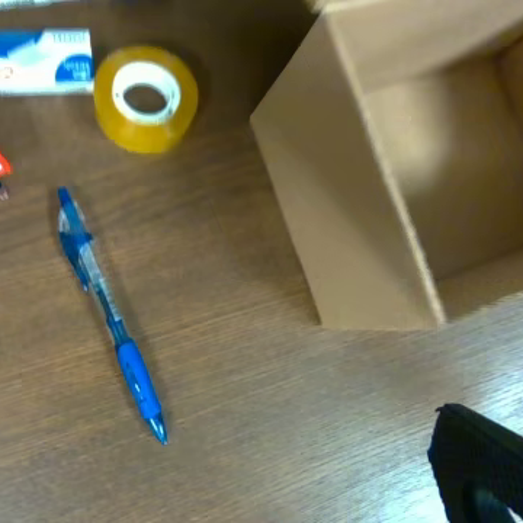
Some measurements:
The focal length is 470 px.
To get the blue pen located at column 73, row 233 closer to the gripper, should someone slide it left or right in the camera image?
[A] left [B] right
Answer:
B
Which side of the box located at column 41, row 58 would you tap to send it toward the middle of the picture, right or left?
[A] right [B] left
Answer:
B
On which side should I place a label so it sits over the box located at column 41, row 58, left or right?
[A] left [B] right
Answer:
A
